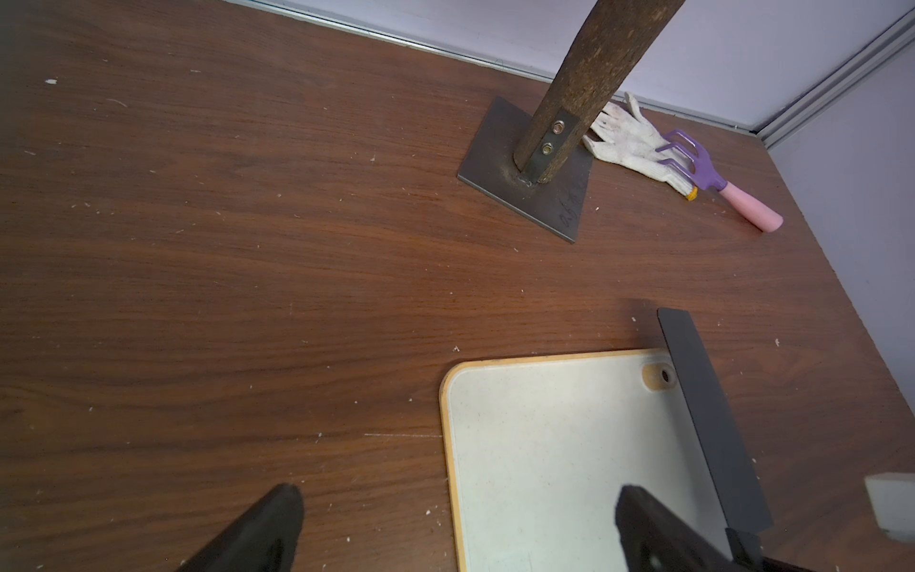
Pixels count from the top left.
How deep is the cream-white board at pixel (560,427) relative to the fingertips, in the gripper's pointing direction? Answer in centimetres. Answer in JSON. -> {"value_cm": 12.8}
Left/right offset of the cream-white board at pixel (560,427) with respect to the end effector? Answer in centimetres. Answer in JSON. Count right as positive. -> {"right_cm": 8.4}
